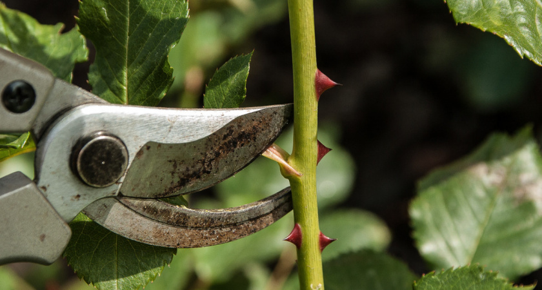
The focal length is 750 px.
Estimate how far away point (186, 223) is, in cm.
21.7
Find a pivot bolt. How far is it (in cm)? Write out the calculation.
Position in the image: (99, 160)
Edges: (71, 165), (127, 153)
Size in the image = √((127 - 71)² + (165 - 153)²) = 57 px
Physical size ≈ 1.5 cm
Distance = focal length · physical size / size in the image = 750 · 1.5 / 57 = 19.7 cm
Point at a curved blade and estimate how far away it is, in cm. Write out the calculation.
Position in the image: (186, 220)
Edges: (89, 216), (290, 209)
Size in the image = √((290 - 89)² + (216 - 209)²) = 201 px
Physical size ≈ 5.8 cm
Distance = focal length · physical size / size in the image = 750 · 5.8 / 201 = 21.6 cm
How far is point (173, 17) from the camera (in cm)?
22.0
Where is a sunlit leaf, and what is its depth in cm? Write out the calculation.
Position in the image: (228, 84)
Edges: (210, 108), (251, 52)
Size in the image = √((251 - 210)² + (108 - 52)²) = 69 px
Physical size ≈ 2.0 cm
Distance = focal length · physical size / size in the image = 750 · 2.0 / 69 = 21.7 cm
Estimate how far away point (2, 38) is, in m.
0.256
